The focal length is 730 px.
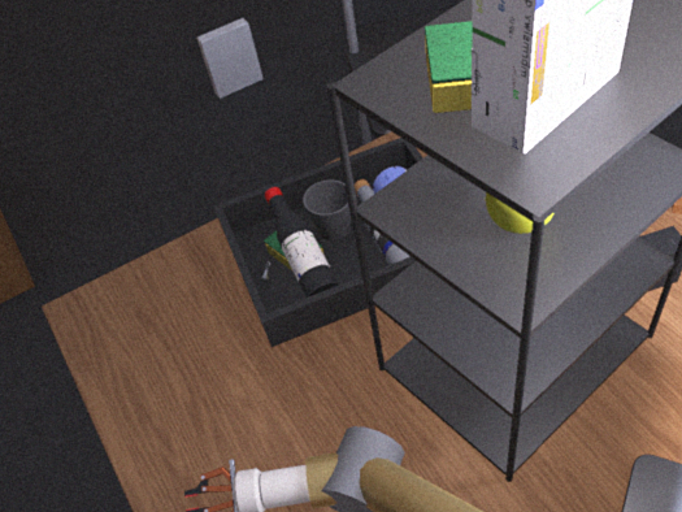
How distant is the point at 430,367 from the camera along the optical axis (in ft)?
3.90

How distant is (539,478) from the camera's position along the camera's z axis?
3.446 feet

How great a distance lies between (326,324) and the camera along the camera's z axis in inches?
50.49

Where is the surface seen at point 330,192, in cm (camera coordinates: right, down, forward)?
(-1.9, -11.8, 140.5)

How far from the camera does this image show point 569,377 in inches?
44.84

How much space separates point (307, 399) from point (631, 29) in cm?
72.9

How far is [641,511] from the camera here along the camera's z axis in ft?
3.24

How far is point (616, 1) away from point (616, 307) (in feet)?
1.54

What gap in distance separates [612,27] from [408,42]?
224 mm

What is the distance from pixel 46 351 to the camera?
7.621 ft

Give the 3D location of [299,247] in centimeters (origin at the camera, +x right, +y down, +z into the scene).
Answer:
(-7.1, -1.4, 128.4)

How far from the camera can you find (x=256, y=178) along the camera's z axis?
2.70m

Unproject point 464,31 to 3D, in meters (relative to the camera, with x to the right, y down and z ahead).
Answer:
(0.124, -0.223, 0.744)

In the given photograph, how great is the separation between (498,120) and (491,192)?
7.0 centimetres

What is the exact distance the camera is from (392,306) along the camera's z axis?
1049 millimetres

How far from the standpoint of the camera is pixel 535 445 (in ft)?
3.52
